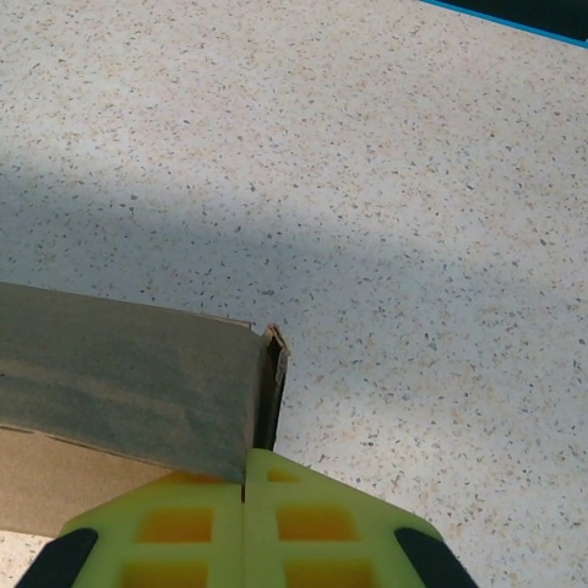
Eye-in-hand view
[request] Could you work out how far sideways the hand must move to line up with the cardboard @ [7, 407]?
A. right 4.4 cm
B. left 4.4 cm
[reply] B
